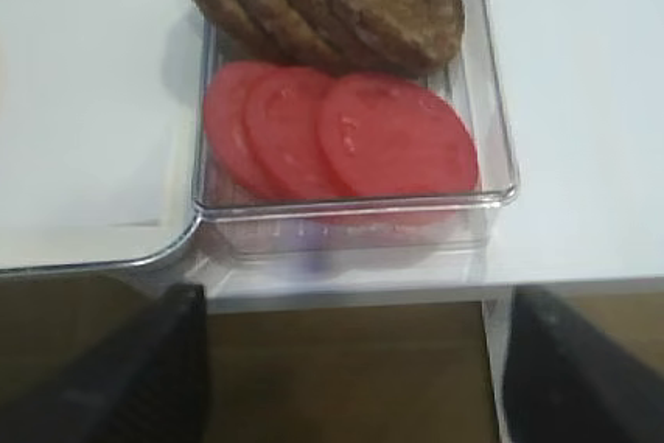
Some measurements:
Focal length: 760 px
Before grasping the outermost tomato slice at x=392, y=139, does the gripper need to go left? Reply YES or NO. NO
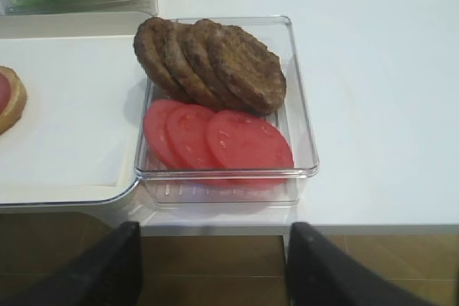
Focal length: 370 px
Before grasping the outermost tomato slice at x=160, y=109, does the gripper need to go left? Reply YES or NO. YES
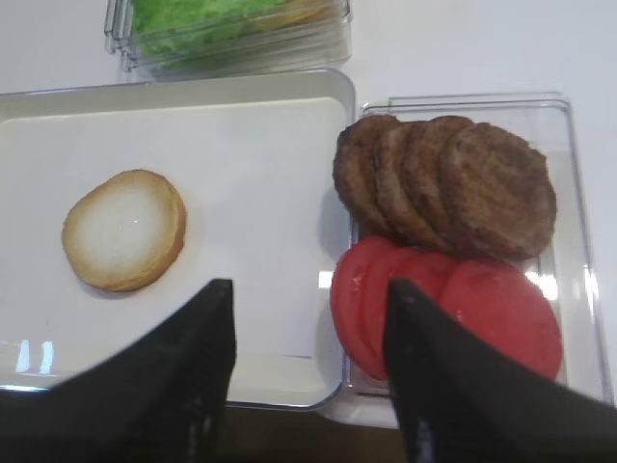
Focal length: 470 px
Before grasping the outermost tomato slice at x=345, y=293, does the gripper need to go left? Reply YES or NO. NO
